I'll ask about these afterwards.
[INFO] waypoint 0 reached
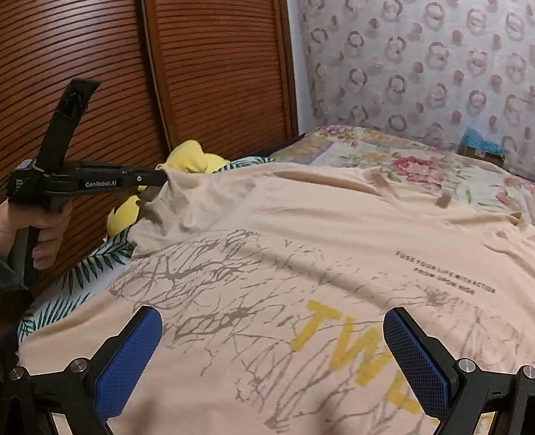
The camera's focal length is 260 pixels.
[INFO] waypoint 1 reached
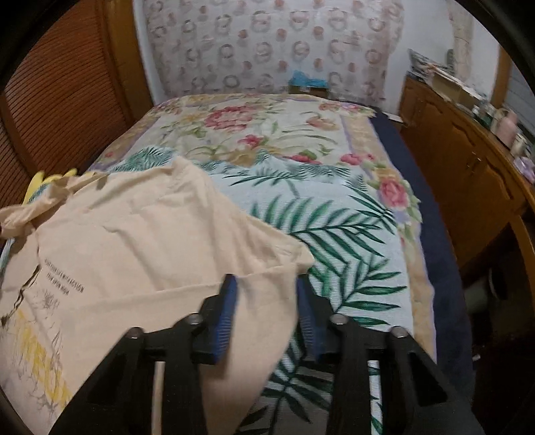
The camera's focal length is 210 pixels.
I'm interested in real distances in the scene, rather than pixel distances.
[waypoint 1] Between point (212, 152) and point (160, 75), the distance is 172 centimetres.
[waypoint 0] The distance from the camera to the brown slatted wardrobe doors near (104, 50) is 57 centimetres.
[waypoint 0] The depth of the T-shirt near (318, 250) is 27 centimetres.
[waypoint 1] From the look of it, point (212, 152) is 60 centimetres from the camera.
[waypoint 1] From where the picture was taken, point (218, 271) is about 13 centimetres away.
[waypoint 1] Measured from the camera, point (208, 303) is 9 centimetres away.
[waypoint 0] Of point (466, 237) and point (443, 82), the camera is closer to point (466, 237).
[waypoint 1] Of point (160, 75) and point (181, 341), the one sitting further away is point (160, 75).
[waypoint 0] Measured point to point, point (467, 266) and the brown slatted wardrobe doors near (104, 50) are 97 centimetres apart.
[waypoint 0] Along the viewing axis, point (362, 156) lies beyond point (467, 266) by 92 centimetres.
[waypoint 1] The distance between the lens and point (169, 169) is 20 centimetres.
